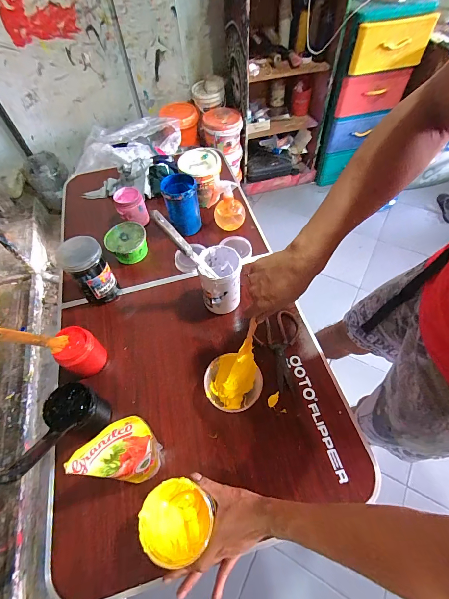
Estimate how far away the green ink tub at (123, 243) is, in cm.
83.6
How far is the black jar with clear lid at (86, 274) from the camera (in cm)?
72.7
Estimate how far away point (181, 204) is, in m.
0.81
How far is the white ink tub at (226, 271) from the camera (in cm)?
68.9
